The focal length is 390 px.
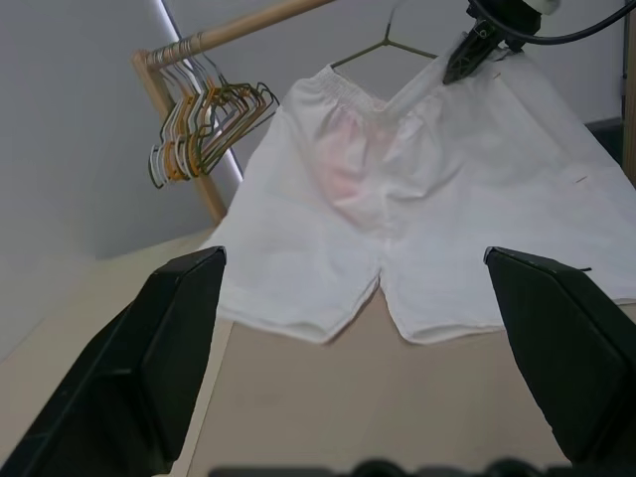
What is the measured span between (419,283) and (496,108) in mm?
213

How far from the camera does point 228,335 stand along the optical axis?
46.7cm

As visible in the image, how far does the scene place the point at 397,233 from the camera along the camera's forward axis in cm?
48.1

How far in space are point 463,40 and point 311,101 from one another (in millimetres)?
182

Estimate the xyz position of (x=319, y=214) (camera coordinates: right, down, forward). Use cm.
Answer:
(0.0, -3.3, 52.3)

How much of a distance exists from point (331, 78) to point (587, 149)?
0.964 ft

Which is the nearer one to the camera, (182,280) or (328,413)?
(182,280)

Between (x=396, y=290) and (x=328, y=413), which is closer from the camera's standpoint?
(x=328, y=413)

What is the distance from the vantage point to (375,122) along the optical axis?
470mm

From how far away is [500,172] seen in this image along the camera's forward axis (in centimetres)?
44.5

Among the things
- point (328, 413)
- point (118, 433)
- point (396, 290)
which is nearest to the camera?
point (118, 433)

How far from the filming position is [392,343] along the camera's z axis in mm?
369

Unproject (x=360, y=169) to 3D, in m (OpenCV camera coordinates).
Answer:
(0.051, -0.087, 0.495)

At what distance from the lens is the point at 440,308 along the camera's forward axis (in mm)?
383

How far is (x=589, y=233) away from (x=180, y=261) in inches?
16.37

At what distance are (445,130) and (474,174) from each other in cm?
6.1

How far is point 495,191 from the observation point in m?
0.45

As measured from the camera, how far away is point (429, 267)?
1.404 ft

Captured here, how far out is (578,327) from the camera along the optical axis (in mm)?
69

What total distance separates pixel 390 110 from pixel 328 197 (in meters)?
0.13

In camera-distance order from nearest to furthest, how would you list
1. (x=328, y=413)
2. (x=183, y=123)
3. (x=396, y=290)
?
1. (x=328, y=413)
2. (x=396, y=290)
3. (x=183, y=123)

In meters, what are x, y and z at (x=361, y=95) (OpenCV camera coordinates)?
(0.050, -0.170, 0.466)
